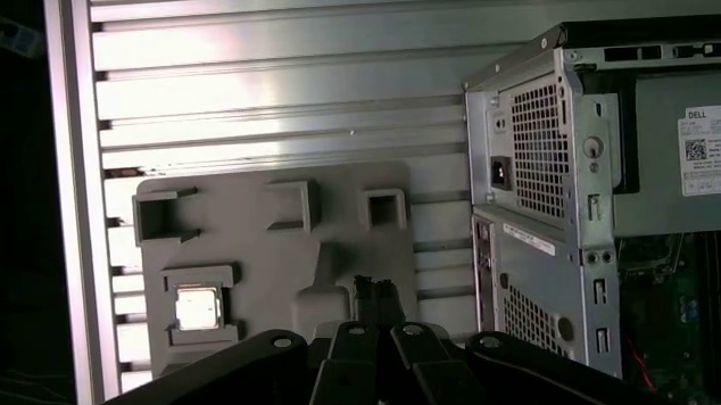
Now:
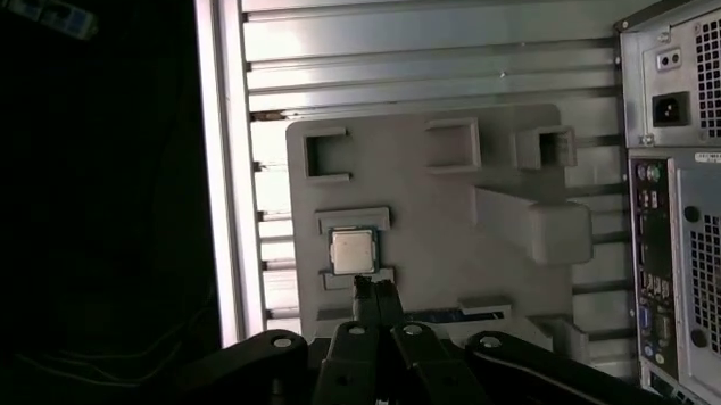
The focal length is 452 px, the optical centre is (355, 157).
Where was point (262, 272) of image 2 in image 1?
[116, 326]
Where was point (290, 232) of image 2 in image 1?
[142, 288]
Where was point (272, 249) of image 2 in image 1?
[126, 304]
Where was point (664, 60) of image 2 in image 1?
[498, 123]
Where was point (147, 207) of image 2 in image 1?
hidden
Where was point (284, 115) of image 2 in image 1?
[141, 171]
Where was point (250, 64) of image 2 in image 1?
[104, 122]
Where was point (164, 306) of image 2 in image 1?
hidden
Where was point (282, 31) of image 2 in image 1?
[135, 90]
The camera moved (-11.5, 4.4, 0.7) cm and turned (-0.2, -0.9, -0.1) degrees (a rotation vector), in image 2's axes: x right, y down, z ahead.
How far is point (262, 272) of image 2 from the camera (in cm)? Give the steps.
Match in image 1: (116, 326)
Lens distortion: small
Corrected for the turn = (116, 326) rotated by (0.2, 0.9, 0.1) degrees = (125, 322)
Parallax in x = 125 − 262 = -137 px
Pixels from centre = 125 − 355 = -230 px
Depth = (focal length × move right − pixels from centre × move ahead) ÷ parallax = (452 × (-11.5) − (-230) × 0.7) ÷ (-137) = (-5198 − (-161)) ÷ (-137) = -5037 ÷ (-137) = 36.8 cm
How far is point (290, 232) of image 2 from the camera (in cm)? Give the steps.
Match in image 1: (142, 288)
Lens distortion: small
Corrected for the turn = (142, 288) rotated by (0.2, 0.9, 0.1) degrees = (151, 285)
Parallax in x = 151 − 290 = -139 px
Pixels from centre = 151 − 355 = -204 px
Depth = (focal length × move right − pixels from centre × move ahead) ÷ parallax = (452 × (-11.5) − (-204) × 0.7) ÷ (-139) = (-5198 − (-142.8)) ÷ (-139) = -5055.2 ÷ (-139) = 36.4 cm
